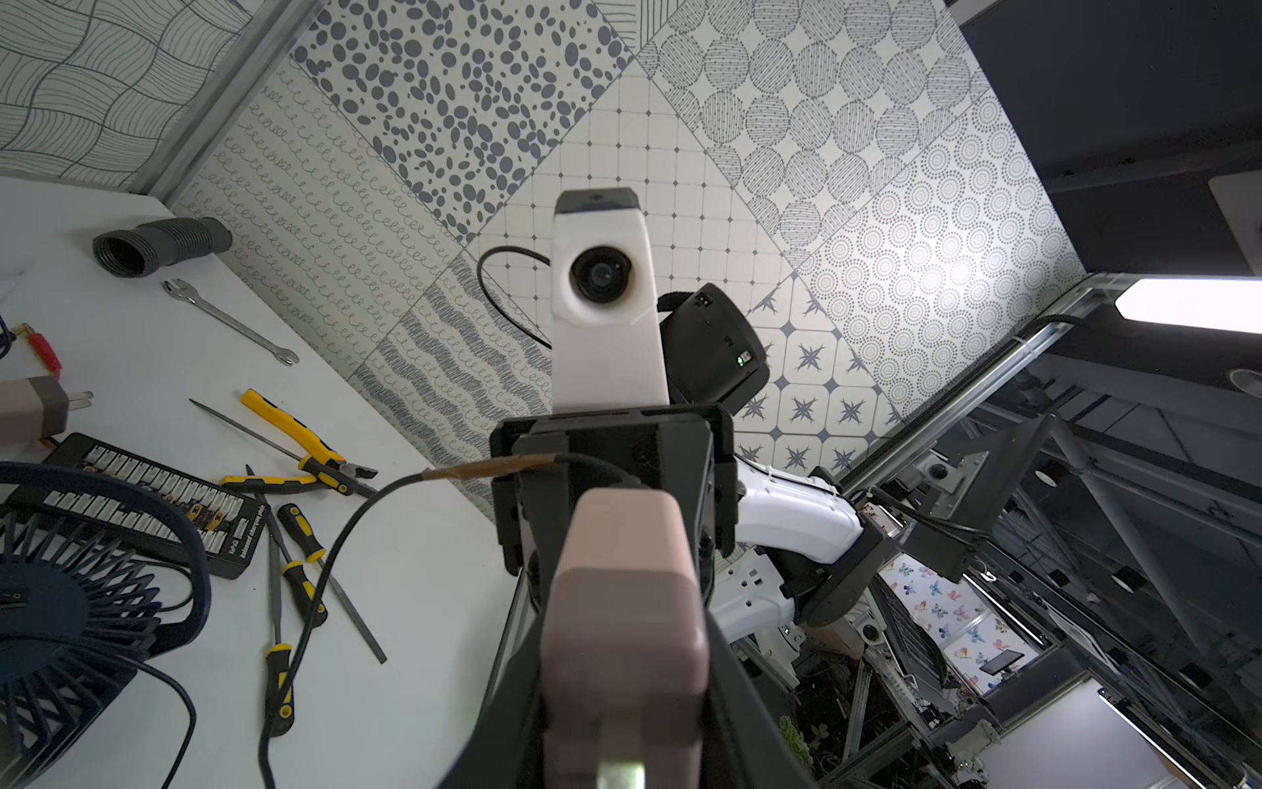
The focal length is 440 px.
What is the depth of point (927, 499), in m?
0.71
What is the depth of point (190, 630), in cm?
26.0
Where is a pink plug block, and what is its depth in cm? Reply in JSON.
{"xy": [626, 614], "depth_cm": 7.3}
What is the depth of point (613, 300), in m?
0.19
